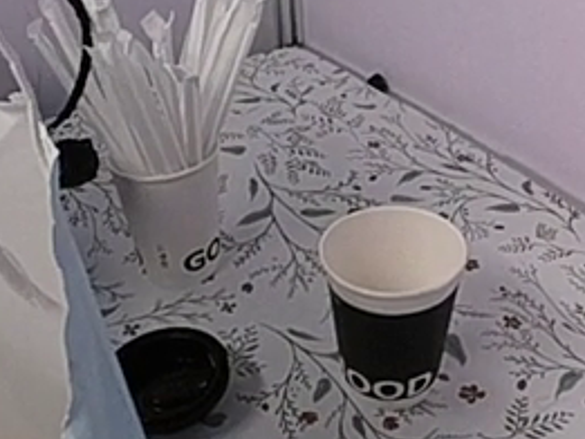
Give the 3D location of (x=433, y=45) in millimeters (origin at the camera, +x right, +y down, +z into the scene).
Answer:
(154, -193, 822)

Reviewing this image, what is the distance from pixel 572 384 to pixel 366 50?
1.864 ft

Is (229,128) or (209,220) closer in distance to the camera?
(209,220)

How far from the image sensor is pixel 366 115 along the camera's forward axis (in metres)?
0.838

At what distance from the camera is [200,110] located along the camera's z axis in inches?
20.55

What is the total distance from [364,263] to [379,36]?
503 millimetres

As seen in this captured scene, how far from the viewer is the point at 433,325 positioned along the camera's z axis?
0.438m

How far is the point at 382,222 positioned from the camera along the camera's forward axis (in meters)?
0.482

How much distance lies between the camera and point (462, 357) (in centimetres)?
52.0

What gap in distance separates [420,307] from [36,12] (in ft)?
2.191

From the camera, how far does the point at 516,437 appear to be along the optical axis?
0.456 meters

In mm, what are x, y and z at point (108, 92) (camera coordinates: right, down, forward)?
(-124, -87, 505)

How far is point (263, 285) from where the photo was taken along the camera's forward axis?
59.7 centimetres

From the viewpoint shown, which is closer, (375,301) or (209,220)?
(375,301)

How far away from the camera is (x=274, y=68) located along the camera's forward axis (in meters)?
0.965

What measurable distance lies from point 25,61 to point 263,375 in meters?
0.582

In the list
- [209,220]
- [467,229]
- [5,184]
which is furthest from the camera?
[467,229]

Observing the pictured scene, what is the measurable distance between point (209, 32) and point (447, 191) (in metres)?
0.285

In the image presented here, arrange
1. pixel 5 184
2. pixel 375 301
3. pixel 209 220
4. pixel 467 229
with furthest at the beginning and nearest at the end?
pixel 467 229 > pixel 209 220 > pixel 375 301 > pixel 5 184

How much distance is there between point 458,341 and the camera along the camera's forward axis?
534 mm

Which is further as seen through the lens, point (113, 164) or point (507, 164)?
point (507, 164)

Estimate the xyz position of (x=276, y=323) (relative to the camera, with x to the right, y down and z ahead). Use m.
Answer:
(-0.012, 0.077, 0.561)

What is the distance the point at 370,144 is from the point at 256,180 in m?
0.132
